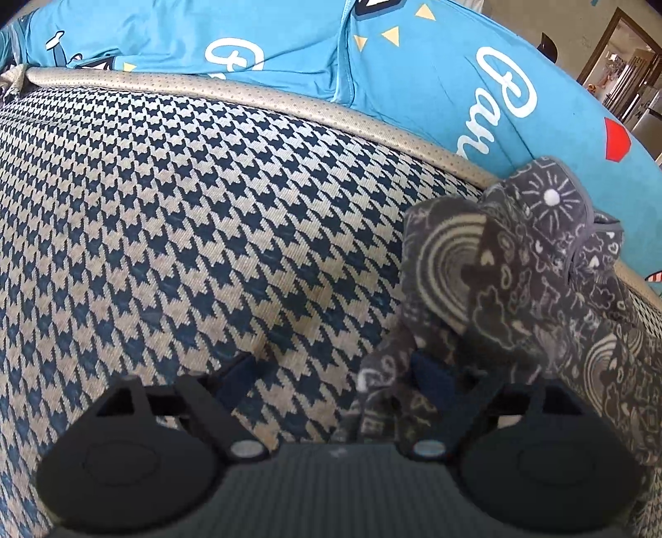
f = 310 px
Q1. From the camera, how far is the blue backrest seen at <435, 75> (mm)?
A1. 249mm.

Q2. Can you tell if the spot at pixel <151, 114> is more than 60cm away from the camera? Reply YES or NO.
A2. NO.

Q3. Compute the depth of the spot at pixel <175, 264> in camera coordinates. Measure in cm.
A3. 17.2cm.

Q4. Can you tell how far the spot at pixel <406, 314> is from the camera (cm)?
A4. 15.1cm.

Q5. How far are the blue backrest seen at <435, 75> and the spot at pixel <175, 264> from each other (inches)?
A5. 11.5in.

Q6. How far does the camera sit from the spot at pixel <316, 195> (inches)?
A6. 8.8in.

